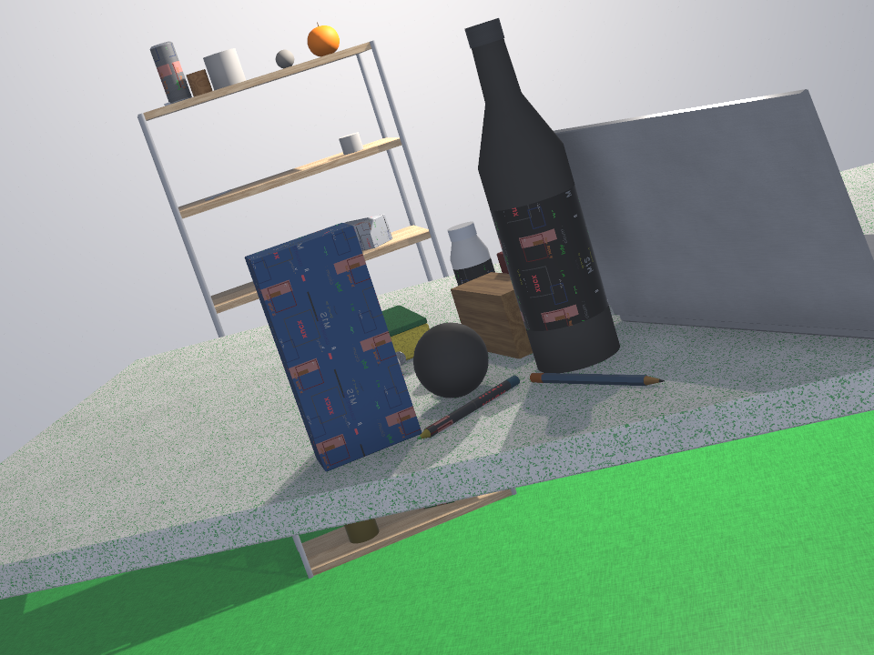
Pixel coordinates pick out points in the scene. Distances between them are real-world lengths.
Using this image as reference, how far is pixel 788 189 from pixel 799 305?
0.105 m

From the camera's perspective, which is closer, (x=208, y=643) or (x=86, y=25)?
(x=208, y=643)

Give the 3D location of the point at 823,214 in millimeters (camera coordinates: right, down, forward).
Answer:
(272, -80, 790)

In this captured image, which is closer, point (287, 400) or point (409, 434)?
point (409, 434)

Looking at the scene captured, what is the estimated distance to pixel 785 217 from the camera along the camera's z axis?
82.1 centimetres

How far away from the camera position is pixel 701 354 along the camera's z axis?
91.0 centimetres

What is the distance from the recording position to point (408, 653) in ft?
7.174

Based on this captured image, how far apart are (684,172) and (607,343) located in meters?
0.171

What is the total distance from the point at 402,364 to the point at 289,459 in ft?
0.731

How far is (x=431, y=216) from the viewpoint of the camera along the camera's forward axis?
14.666 ft

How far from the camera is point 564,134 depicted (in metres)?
0.967

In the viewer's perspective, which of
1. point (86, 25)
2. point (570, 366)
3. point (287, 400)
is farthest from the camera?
point (86, 25)

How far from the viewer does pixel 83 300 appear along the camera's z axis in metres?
4.176

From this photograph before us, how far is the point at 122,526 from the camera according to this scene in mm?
941

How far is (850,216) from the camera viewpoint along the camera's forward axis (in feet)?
2.545

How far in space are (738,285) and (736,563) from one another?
1.359 meters

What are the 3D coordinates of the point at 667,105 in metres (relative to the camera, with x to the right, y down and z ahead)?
(0.955, -0.922, 4.656)
